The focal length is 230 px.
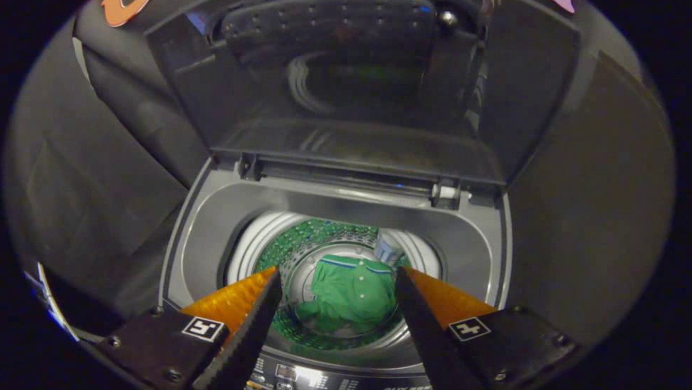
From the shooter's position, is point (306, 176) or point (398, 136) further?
point (306, 176)

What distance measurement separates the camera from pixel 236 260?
0.835 feet

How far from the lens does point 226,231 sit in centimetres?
25.6

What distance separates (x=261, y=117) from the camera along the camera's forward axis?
0.662ft

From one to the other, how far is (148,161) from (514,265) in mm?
1100

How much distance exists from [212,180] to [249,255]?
11.8 cm

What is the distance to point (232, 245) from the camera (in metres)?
0.262

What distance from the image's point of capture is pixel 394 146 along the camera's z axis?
0.201 meters

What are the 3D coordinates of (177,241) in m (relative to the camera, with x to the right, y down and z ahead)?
(-0.208, 0.071, 0.220)

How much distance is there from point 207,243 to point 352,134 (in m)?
0.222

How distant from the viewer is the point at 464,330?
0.218ft

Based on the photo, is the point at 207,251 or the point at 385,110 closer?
the point at 385,110

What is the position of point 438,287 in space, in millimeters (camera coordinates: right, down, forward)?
(54, 63, 116)

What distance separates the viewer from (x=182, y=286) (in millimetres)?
200

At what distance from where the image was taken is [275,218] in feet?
0.901

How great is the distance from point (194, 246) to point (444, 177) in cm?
29.0

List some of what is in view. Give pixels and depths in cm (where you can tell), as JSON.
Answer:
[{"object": "raised lid", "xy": [365, 81]}, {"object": "washing machine", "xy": [206, 237], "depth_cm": 23.5}]

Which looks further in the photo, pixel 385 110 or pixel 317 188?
pixel 317 188
